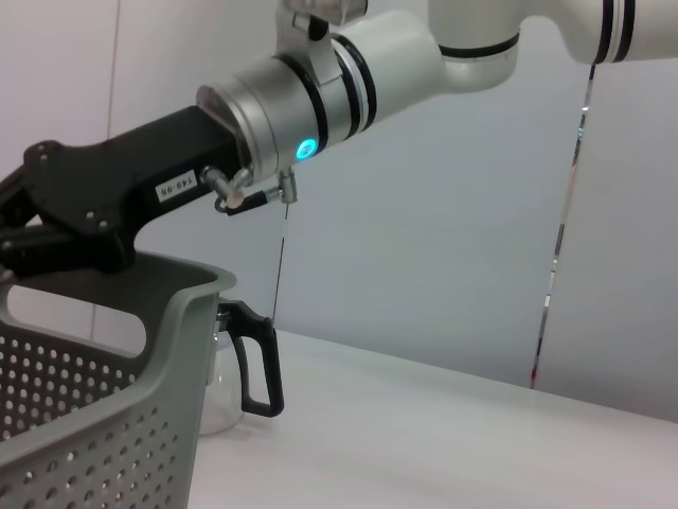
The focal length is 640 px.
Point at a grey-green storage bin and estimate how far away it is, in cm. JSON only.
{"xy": [100, 423], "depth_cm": 23.8}
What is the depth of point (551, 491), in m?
0.58
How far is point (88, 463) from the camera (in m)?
0.25
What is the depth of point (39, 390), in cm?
40.8
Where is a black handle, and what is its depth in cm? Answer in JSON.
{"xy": [241, 322], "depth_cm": 58.7}
